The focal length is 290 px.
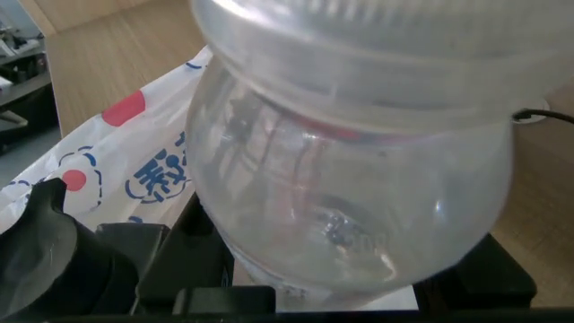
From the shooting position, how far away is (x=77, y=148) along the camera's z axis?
15.5 cm

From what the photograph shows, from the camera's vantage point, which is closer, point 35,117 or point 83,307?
point 83,307

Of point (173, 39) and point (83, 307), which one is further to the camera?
point (173, 39)

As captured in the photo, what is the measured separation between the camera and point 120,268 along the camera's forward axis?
0.099 metres

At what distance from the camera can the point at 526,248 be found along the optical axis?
199 mm

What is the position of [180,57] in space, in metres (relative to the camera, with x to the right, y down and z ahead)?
(-0.153, -0.150, 0.425)

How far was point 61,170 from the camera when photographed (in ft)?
0.493

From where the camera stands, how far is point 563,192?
226 mm

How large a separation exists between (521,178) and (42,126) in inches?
50.28

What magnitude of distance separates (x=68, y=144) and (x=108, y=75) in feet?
0.985

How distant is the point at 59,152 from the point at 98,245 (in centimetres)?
9.1

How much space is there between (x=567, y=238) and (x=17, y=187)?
1.115ft

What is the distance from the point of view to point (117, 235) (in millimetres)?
117

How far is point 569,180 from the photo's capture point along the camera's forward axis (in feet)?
0.764

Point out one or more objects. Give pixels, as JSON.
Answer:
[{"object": "bottle", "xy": [360, 197]}]

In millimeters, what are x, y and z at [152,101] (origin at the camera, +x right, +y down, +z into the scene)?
(-75, -33, 164)

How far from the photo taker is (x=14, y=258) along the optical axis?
87 mm
